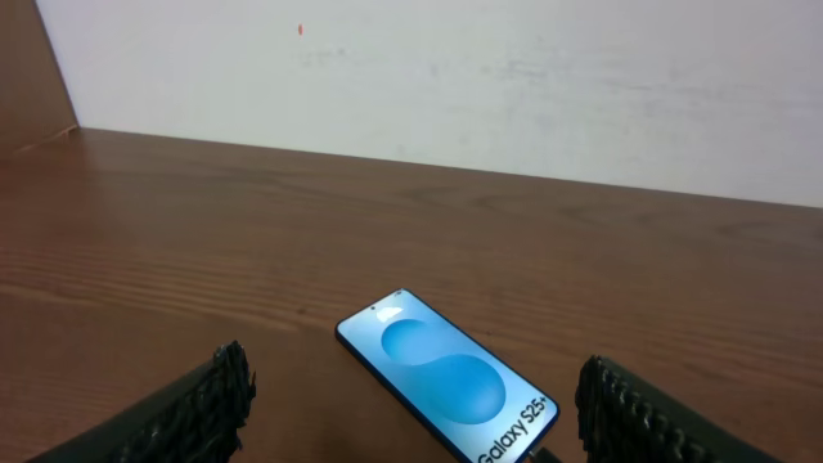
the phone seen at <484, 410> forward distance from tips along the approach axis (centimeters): 12
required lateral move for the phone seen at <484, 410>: right
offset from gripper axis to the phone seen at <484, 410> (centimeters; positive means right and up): (4, -15)
